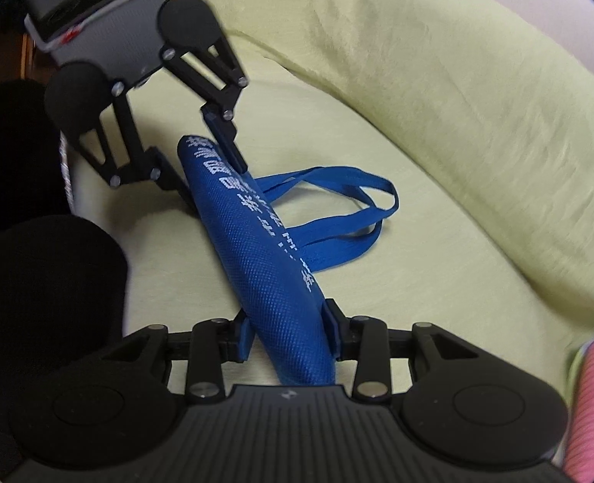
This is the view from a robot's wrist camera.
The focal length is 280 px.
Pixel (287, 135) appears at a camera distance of 46.0 cm.
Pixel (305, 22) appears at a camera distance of 68.2 cm.
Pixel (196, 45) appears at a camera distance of 16.6 cm.
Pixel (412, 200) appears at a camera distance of 47.5 cm.
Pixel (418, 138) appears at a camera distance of 56.1 cm.
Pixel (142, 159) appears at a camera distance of 20.2 cm.
